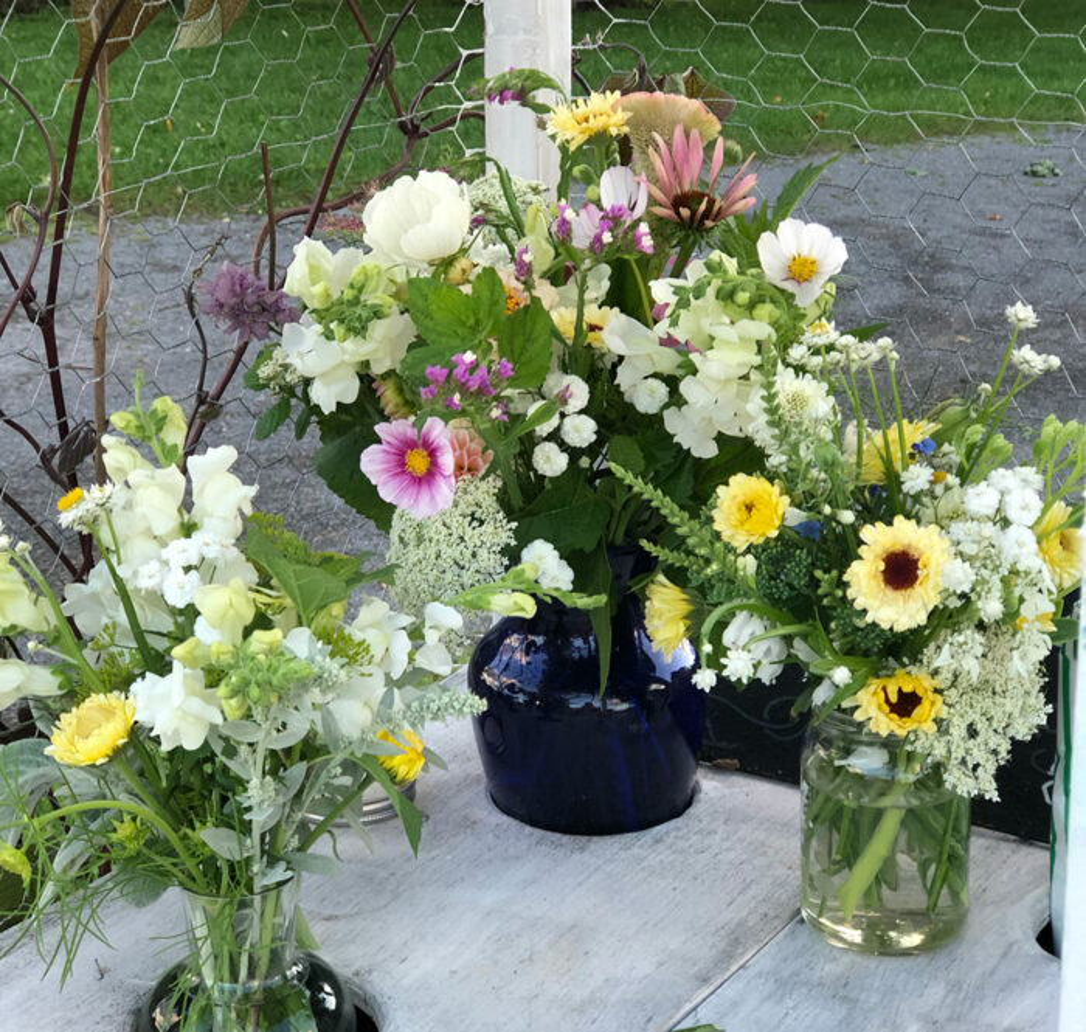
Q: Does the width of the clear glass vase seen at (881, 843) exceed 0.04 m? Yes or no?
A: yes
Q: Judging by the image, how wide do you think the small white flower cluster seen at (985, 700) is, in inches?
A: 2.1 in
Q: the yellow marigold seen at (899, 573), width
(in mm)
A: 51 mm
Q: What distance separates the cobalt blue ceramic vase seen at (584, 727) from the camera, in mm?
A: 1305 mm
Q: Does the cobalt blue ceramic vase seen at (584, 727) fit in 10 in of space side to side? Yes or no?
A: yes
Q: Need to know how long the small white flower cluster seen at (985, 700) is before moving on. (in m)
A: 0.084 m
